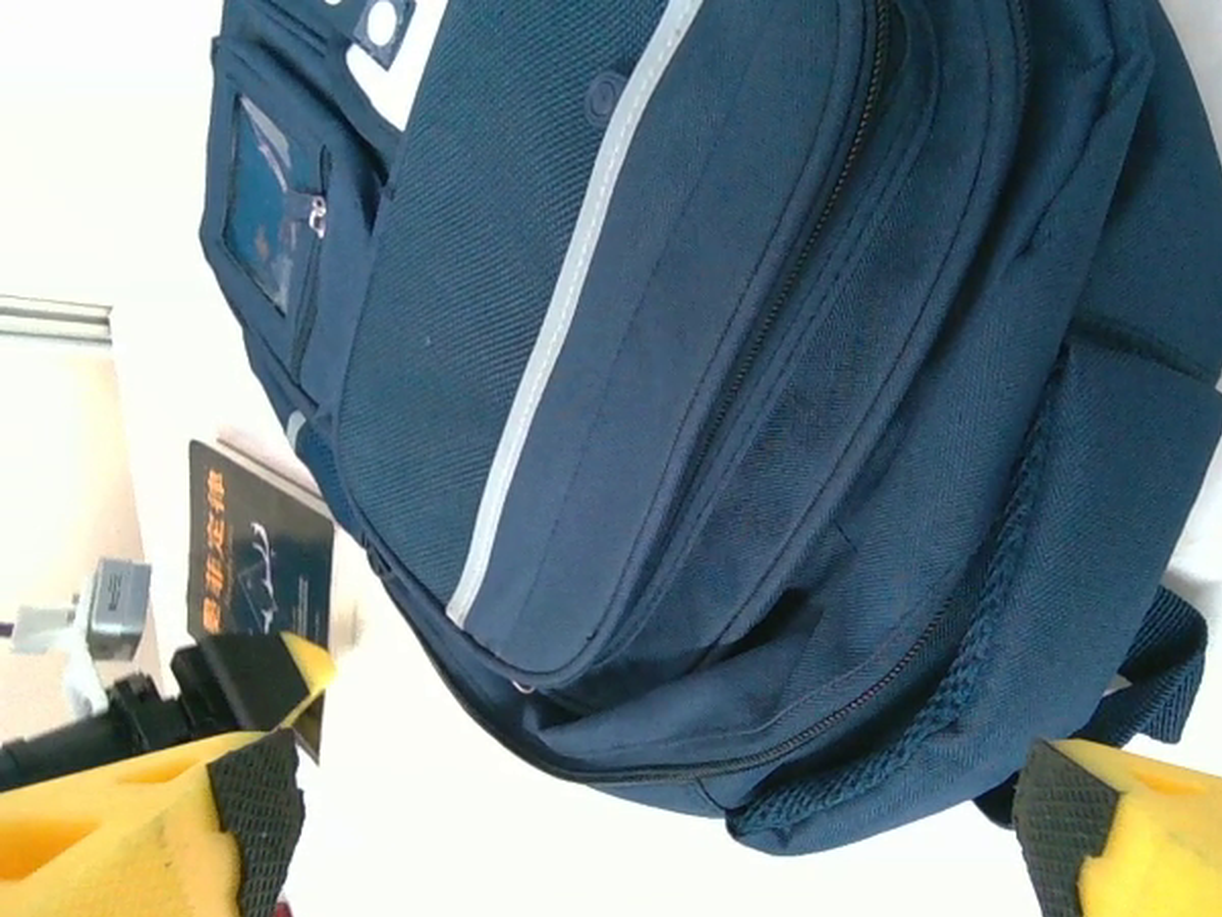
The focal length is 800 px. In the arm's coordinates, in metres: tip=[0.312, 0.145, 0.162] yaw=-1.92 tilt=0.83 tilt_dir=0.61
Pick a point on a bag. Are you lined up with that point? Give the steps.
Bag: at (774, 367)
Spot straight below the gripper: (964, 644)
Gap right in the picture ≈ -0.038 m
Gap up in the picture ≈ 0.058 m
Picture right, in the arm's axes = (cos(yaw), sin(yaw)) = (cos(-1.92), sin(-1.92)) = (-0.342, -0.940)
Picture up, in the arm's axes = (-sin(yaw), cos(yaw)) = (0.940, -0.342)
Move = gap right × picture right + gap up × picture up = -0.038 × (-0.342, -0.940) + 0.058 × (0.940, -0.342) = (0.068, 0.016) m
Goal = tip + move = (0.312, 0.145) + (0.068, 0.016) = (0.380, 0.161) m
Length of the move = √(0.068² + 0.016²) = 0.070 m
Lined up (within 0.02 m)? 0.070 ≥ 0.02, so no
